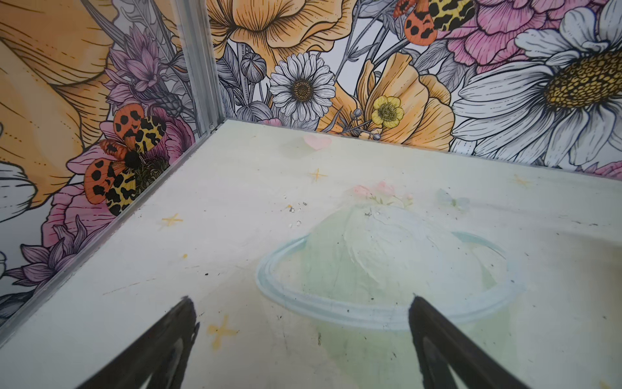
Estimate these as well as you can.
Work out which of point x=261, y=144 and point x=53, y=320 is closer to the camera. point x=53, y=320
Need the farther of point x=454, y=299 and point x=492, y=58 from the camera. point x=492, y=58
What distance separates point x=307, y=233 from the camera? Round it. 10 in
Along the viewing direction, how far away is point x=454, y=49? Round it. 14 in
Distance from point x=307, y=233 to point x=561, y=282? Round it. 11 in
